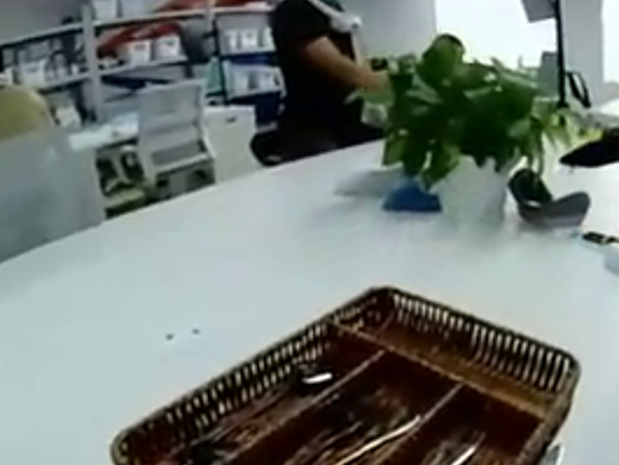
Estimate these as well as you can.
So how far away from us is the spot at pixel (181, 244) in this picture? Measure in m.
Looks like 0.887 m.
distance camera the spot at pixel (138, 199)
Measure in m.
Around 2.947 m.
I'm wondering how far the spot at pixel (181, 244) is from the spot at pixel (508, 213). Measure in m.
0.632 m or so.
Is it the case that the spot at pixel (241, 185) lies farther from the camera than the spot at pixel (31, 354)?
yes
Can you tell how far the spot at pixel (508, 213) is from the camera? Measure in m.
The camera is 0.927 m from the spot at pixel (508, 213).
